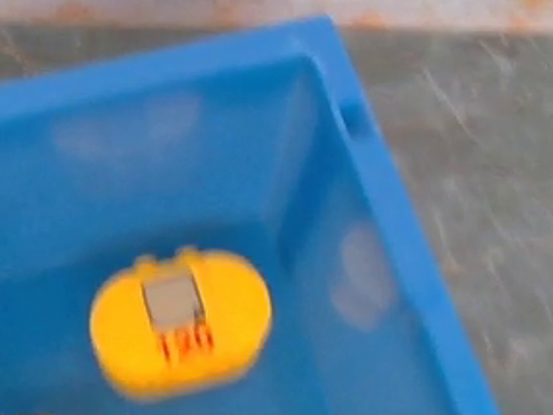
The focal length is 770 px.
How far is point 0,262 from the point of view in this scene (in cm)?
27.6

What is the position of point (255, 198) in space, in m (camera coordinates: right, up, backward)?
(-0.009, 0.003, -0.291)

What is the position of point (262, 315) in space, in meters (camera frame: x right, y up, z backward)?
(-0.005, -0.037, -0.267)

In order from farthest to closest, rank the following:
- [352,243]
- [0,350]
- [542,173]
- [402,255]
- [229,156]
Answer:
[542,173] → [0,350] → [229,156] → [352,243] → [402,255]

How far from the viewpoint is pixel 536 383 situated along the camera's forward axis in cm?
30.6

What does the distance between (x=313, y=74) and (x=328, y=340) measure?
97mm

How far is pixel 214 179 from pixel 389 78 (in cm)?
12.7

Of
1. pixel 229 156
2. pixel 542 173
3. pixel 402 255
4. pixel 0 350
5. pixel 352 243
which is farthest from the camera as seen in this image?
pixel 542 173

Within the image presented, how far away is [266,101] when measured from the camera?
0.23 metres

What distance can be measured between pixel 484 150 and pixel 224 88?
0.17 m

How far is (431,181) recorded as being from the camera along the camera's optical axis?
13.31 inches

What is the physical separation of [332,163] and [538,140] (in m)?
0.16

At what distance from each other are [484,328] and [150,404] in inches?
5.31

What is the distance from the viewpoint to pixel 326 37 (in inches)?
8.79

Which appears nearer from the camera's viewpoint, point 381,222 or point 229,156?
point 381,222

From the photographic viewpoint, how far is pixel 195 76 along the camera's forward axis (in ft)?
0.70

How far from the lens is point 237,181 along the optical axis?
0.900 ft

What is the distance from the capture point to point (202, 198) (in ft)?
0.92

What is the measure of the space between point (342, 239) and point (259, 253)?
8.3cm

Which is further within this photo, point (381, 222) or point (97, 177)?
point (97, 177)

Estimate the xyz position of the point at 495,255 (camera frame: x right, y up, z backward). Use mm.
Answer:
(90, -20, -327)

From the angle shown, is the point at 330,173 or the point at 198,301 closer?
the point at 330,173

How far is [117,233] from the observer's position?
28.4 centimetres
